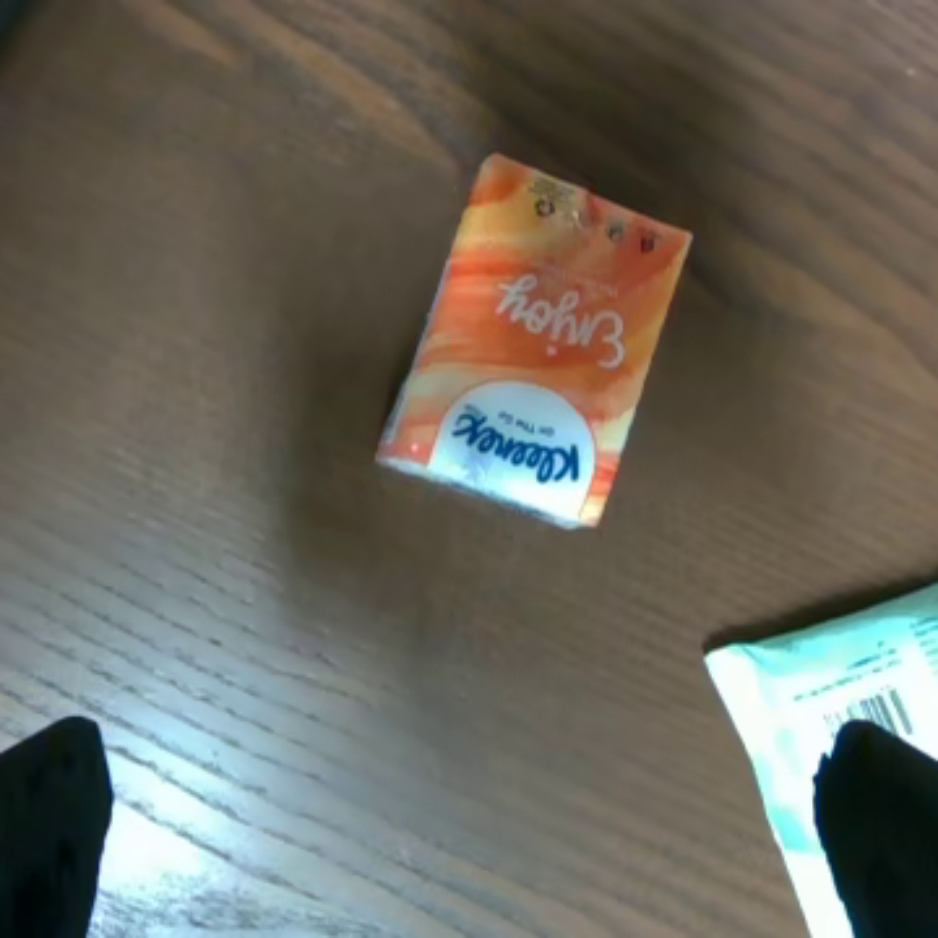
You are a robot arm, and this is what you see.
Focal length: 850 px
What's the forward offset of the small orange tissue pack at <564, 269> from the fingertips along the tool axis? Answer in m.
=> 0.123
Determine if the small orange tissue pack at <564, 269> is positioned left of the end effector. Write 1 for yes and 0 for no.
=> 0
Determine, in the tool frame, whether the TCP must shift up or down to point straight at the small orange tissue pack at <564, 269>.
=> up
